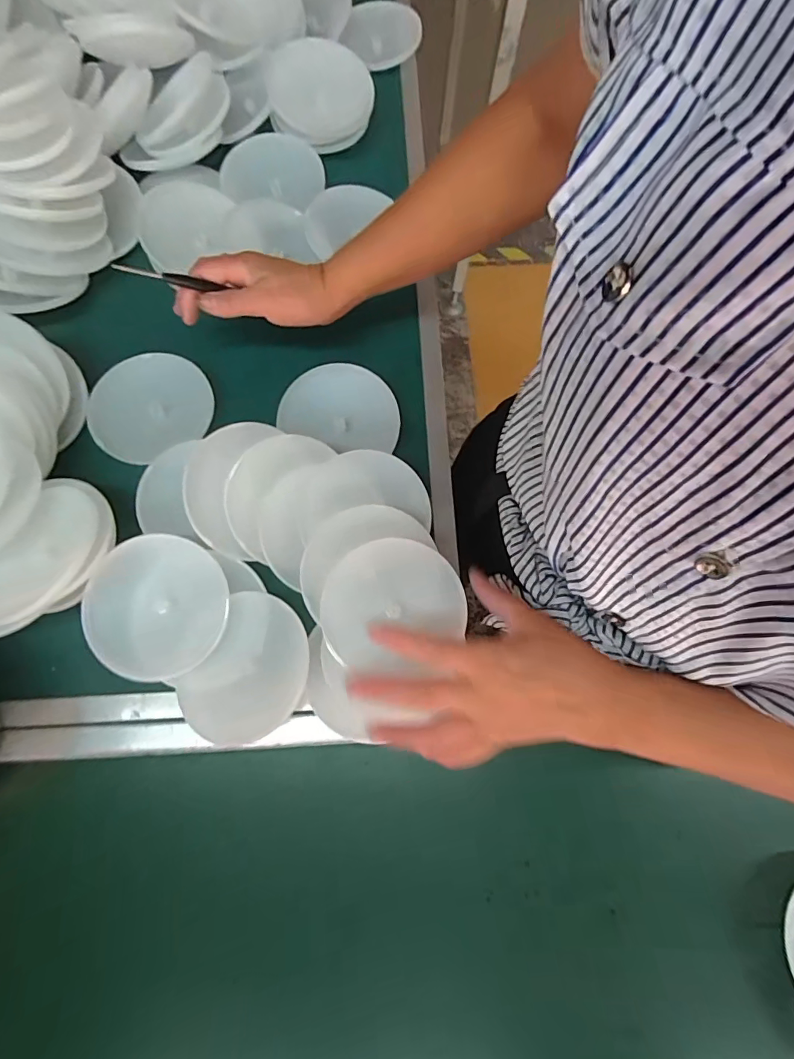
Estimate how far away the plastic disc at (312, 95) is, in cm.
51.0
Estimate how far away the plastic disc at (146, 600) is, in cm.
37.0
